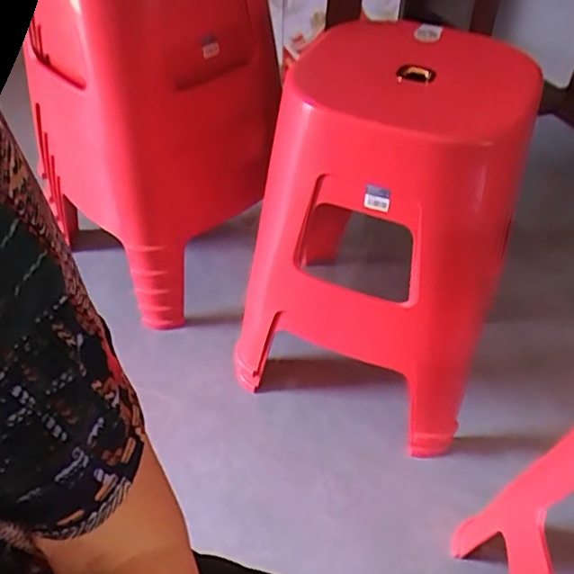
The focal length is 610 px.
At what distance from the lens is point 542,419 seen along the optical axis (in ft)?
3.416

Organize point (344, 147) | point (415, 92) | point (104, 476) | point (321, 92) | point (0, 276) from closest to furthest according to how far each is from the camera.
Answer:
point (0, 276)
point (104, 476)
point (344, 147)
point (415, 92)
point (321, 92)

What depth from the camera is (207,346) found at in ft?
3.410

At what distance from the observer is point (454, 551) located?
81.6 cm

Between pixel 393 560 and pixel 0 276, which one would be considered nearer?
pixel 0 276

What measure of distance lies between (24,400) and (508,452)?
852mm

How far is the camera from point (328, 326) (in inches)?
32.37

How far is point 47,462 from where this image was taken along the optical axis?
9.86 inches

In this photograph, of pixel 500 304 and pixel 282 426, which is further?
pixel 500 304

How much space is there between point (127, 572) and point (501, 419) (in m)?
0.896

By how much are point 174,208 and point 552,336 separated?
0.777m

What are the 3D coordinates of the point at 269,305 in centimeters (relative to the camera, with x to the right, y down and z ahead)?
(-2.5, 2.6, 85.6)

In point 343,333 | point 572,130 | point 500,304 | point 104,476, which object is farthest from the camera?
point 572,130

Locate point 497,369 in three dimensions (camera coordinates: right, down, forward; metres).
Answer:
(0.387, 0.151, 1.114)

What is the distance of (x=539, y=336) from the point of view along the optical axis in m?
1.178

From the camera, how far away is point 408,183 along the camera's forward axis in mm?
656

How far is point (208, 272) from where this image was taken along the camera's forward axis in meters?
1.171

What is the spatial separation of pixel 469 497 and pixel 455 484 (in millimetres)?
26

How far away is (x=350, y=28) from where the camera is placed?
90.1 cm

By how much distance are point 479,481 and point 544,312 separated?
0.515m

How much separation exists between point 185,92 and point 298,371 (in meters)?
0.499

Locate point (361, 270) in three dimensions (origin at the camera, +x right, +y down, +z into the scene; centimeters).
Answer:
(15.1, -3.4, 123.9)

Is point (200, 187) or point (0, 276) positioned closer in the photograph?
point (0, 276)
